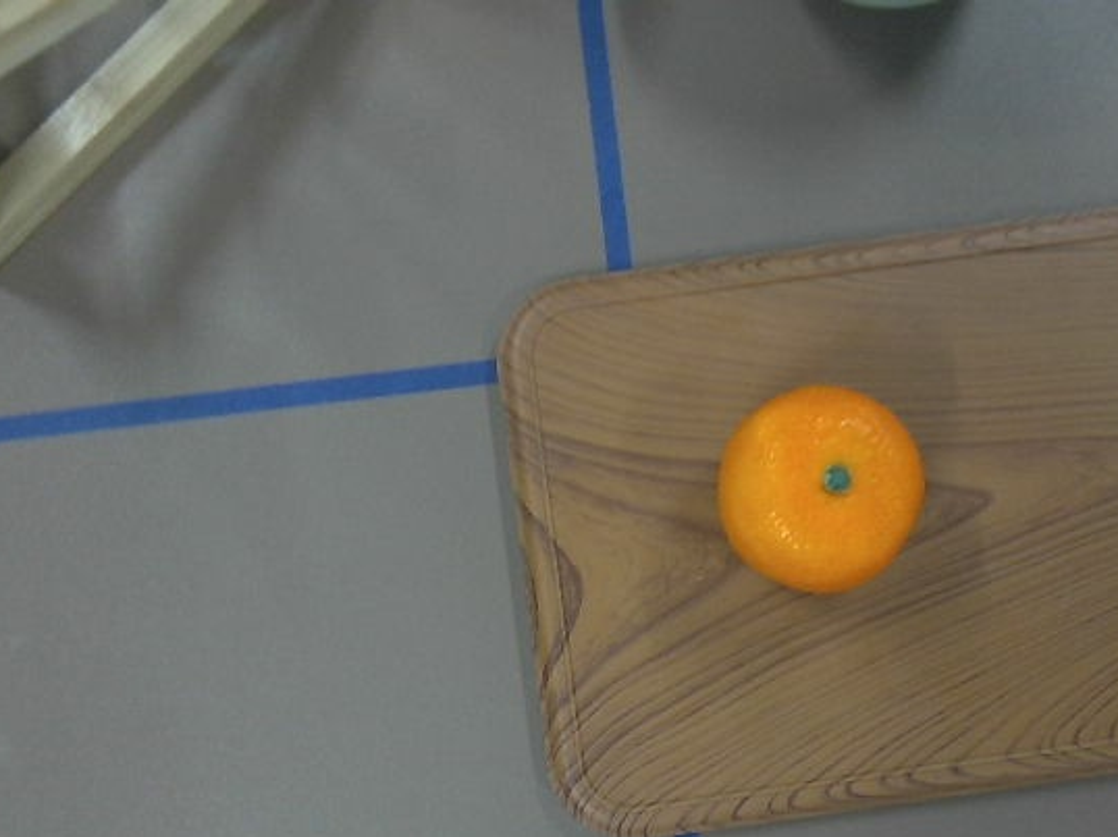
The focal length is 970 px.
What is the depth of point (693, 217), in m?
0.40
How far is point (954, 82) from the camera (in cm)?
40.2
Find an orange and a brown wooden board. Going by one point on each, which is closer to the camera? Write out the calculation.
Orange: pixel (819, 489), depth ≈ 32.6 cm
Brown wooden board: pixel (1087, 613), depth ≈ 37.9 cm
Comparison: 32.6 < 37.9
Answer: orange
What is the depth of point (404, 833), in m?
0.38
